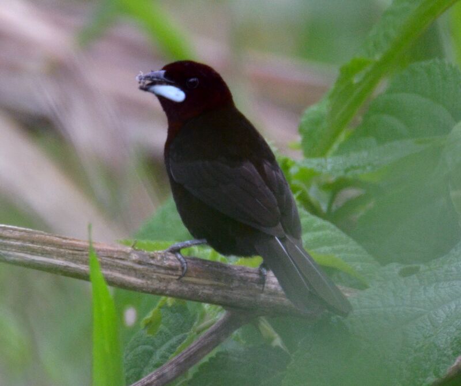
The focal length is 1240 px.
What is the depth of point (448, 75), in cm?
53.4
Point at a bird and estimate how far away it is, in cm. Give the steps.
Pixel: (233, 183)
Opposite edges: (162, 67), (339, 314)
Size in pixels = √((339 - 162)² + (314 - 67)²) = 304 px
Real size ≈ 14.5 cm
Distance = focal length × real size / size in pixels = 1240 × 14.5 / 304 = 59.1 cm
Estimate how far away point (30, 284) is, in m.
0.87
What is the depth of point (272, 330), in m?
0.50
